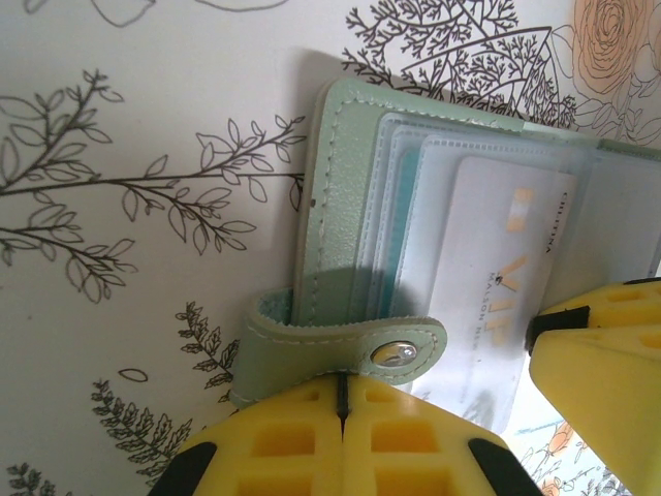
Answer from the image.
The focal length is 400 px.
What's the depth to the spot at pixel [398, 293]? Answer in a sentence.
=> The image puts the spot at pixel [398, 293] at a depth of 9.2 cm.
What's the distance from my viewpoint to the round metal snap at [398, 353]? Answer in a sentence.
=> The round metal snap at [398, 353] sits 8.6 cm from the camera.
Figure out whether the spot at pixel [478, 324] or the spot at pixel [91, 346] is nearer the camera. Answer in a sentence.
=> Comparing how far the spot at pixel [91, 346] and the spot at pixel [478, 324] are from the camera, the nearer is the spot at pixel [91, 346].
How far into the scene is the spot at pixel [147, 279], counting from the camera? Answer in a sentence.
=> The z-distance from the camera to the spot at pixel [147, 279] is 7.0 cm.
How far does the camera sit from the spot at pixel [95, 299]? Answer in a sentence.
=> The spot at pixel [95, 299] is at a depth of 6.6 cm.
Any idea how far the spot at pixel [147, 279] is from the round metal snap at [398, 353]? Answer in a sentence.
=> The direct distance between the spot at pixel [147, 279] and the round metal snap at [398, 353] works out to 5.2 cm.
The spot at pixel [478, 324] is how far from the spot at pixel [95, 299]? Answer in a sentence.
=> In the real scene, the spot at pixel [95, 299] and the spot at pixel [478, 324] are separated by 9.2 cm, point to point.
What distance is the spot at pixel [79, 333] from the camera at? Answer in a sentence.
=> The range from the camera to the spot at pixel [79, 333] is 6.6 cm.
